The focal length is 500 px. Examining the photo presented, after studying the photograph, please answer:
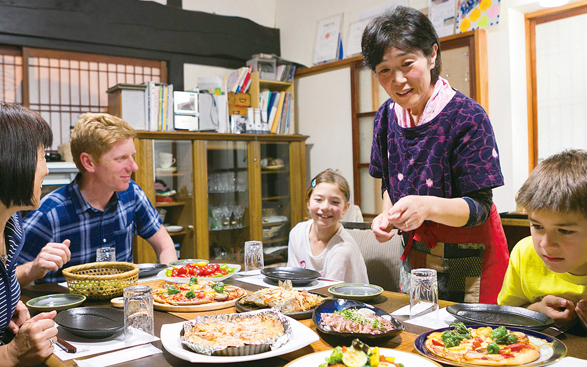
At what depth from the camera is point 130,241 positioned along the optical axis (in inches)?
90.4

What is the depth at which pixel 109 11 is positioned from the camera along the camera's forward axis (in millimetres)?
3893

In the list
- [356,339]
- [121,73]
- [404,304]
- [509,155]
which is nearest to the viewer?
[356,339]

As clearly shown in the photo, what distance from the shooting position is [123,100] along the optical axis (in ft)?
11.8

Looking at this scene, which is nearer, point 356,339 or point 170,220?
point 356,339

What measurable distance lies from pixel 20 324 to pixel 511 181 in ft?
9.58

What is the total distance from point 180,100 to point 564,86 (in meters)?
2.69

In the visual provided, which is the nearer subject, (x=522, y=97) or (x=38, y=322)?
(x=38, y=322)

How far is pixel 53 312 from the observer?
4.05 feet

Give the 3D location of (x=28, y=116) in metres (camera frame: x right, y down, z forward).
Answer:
(-0.64, -0.16, 1.19)

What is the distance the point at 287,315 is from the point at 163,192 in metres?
2.78

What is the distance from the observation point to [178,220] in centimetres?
411

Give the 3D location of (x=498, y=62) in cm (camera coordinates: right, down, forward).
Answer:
(134, -79, 328)

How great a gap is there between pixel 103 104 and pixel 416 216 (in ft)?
10.5

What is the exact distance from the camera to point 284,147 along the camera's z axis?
448 centimetres

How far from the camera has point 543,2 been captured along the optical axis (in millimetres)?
2872

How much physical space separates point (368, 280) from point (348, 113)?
7.45ft

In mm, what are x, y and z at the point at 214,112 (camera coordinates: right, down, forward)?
(-662, -593, 4150)

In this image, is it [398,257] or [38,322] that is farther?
[398,257]

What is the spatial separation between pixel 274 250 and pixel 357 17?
2116 millimetres

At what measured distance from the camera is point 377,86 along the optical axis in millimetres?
4023

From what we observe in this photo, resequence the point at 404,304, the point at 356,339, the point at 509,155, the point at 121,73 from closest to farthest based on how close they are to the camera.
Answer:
the point at 356,339
the point at 404,304
the point at 509,155
the point at 121,73

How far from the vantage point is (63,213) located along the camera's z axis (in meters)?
2.04
